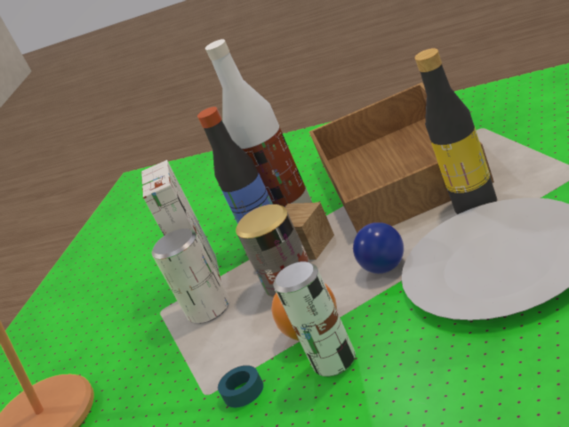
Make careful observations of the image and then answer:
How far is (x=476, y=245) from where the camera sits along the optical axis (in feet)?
3.642

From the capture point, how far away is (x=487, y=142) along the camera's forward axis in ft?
4.370

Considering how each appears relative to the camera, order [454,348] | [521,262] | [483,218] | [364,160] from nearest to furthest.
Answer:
[454,348] < [521,262] < [483,218] < [364,160]

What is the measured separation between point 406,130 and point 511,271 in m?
0.482

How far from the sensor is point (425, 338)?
100.3 cm

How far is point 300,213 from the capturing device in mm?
1243

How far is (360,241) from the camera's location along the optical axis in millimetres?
1117

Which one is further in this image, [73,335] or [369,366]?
[73,335]

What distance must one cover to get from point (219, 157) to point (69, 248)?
0.489 meters

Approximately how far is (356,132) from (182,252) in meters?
0.450

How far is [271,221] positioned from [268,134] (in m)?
0.183

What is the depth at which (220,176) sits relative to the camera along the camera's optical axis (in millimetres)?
1249

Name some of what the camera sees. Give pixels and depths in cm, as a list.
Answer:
- plate [492, 260]: 107.2 cm
- bottle [453, 138]: 111.9 cm

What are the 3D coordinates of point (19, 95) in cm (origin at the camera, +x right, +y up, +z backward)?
(-168.5, 74.8, -552.9)

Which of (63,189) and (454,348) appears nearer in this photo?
(454,348)

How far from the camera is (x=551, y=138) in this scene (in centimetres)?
127.1

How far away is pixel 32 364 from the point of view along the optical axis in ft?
4.250

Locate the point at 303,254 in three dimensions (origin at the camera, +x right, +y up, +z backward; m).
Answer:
(0.026, -0.056, -1.179)
